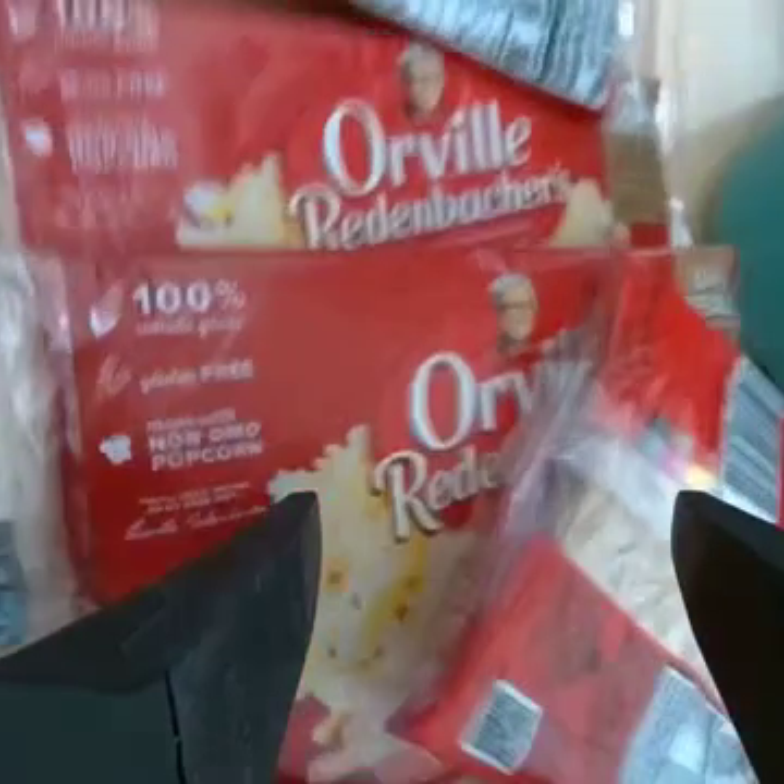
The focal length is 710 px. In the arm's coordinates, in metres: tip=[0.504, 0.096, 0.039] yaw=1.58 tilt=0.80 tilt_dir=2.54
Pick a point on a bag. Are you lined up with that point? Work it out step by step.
Bag: pixel (338, 438)
Going straight down, the gripper lands at: (447, 523)
Error right in the image ≈ -0.022 m
Error up in the image ≈ 0.012 m
Image right, in the arm's axes = (cos(yaw), sin(yaw)) = (cos(1.58), sin(1.58)) = (-0.009, 1.000)
Image up, in the arm's axes = (-sin(yaw), cos(yaw)) = (-1.000, -0.009)
Move = error right × image right + error up × image up = -0.022 × (-0.009, 1.000) + 0.012 × (-1.000, -0.009) = (-0.012, -0.022) m
New position = tip + move = (0.504, 0.096) + (-0.012, -0.022) = (0.492, 0.074) m
Distance to move = √((-0.012)² + (-0.022)²) = 0.025 m
Lined up (within 0.02 m)? 0.025 ≥ 0.02, so no
